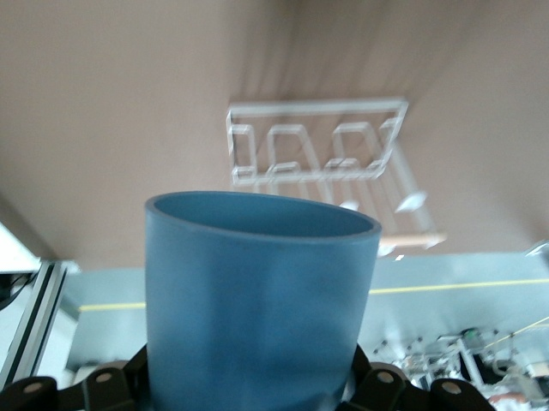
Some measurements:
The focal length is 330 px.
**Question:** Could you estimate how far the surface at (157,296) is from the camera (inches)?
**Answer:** Approximately 3.7 inches

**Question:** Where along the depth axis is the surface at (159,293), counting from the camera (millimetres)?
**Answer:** Approximately 91 millimetres

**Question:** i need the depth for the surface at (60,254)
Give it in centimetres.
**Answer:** Approximately 63.3 centimetres

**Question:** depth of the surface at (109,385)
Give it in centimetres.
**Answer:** Approximately 10.2 centimetres

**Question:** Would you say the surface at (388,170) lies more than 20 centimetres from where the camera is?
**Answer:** Yes

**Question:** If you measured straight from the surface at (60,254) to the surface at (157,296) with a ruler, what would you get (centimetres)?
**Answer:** Approximately 66.4 centimetres

